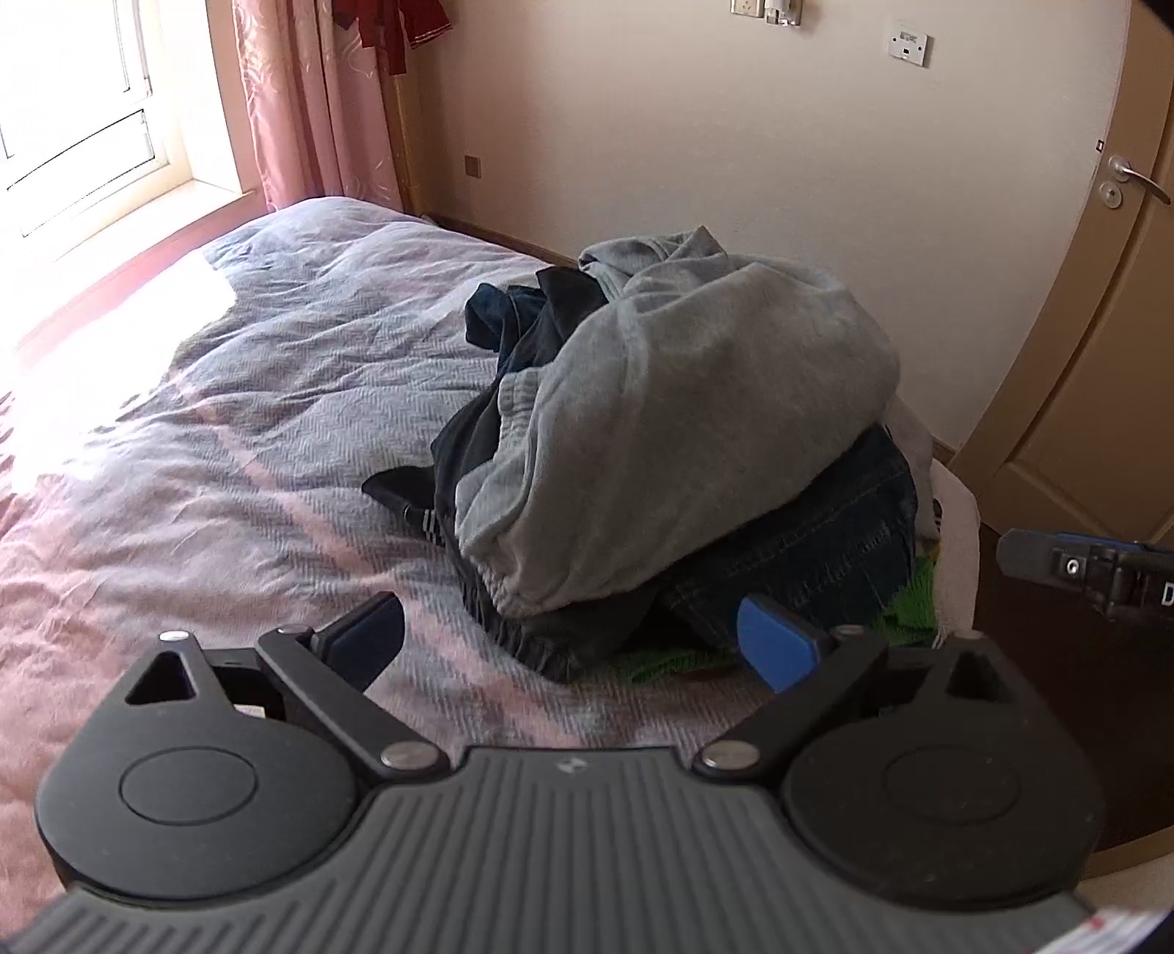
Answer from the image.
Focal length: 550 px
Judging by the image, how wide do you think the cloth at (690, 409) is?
approx. 14.5 cm

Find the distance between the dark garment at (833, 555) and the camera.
approx. 32.1 cm

